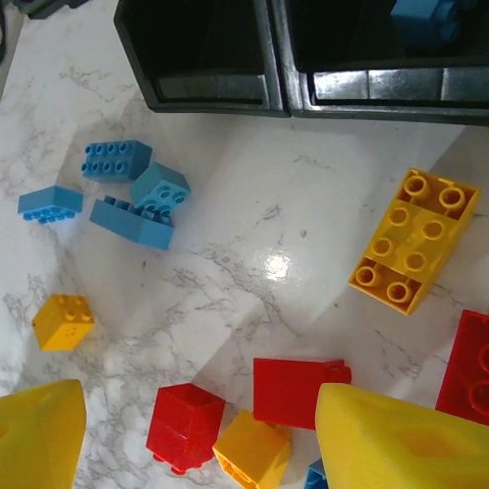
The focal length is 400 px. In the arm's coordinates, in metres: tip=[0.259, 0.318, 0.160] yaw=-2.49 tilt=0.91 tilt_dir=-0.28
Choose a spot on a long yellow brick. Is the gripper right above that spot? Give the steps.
Long yellow brick: at (413, 240)
Where the gripper would land: (378, 375)
Error right in the picture ≈ 0.027 m
Error up in the picture ≈ 0.062 m
Picture right, in the arm's axes = (cos(yaw), sin(yaw)) = (cos(-2.49), sin(-2.49)) = (-0.795, -0.606)
Picture up, in the arm's axes = (-sin(yaw), cos(yaw)) = (0.606, -0.795)
Move = error right · picture right + error up · picture up = 0.027 · (-0.795, -0.606) + 0.062 · (0.606, -0.795) = (0.016, -0.066) m
New position = tip + move = (0.259, 0.318) + (0.016, -0.066) = (0.275, 0.252) m
Length of the move = √(0.016² + (-0.066)²) = 0.068 m
Lined up (within 0.02 m)? 0.068 ≥ 0.02, so no
